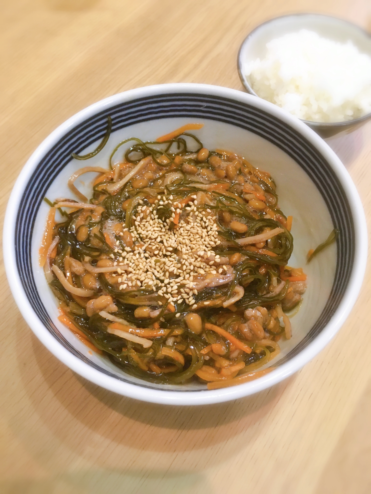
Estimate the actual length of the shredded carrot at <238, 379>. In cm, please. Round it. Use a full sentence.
The overall length of the shredded carrot at <238, 379> works out to 3 cm.
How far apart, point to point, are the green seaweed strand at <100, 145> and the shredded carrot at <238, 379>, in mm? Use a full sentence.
The distance of the green seaweed strand at <100, 145> from the shredded carrot at <238, 379> is about 151 mm.
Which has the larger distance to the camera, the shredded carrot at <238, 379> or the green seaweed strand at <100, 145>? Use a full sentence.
Between the green seaweed strand at <100, 145> and the shredded carrot at <238, 379>, the one that lies farther from the camera is the green seaweed strand.
